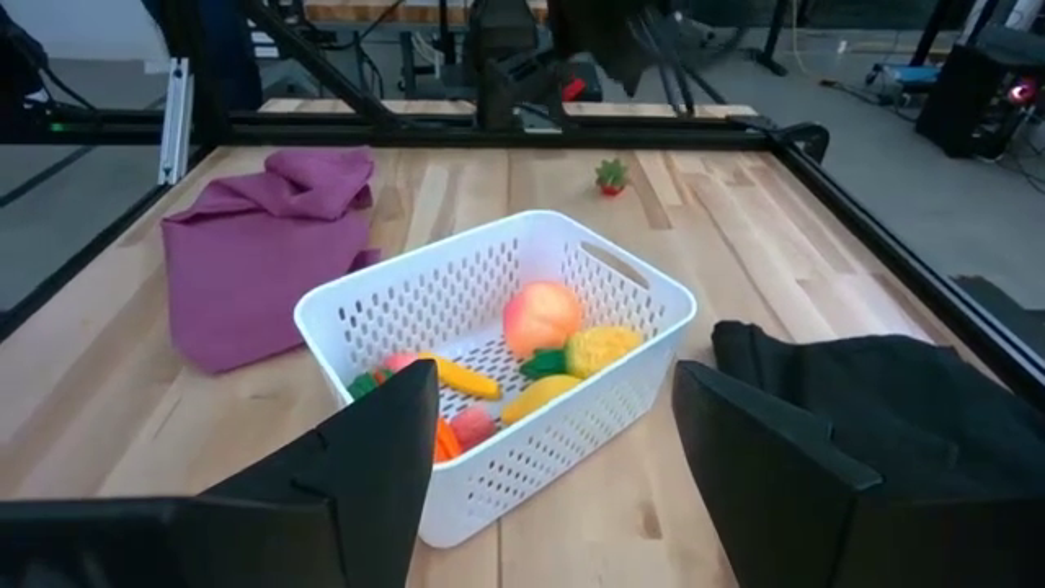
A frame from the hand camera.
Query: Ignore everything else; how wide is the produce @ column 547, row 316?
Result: 5.6 centimeters
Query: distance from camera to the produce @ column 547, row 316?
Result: 35.5 centimeters
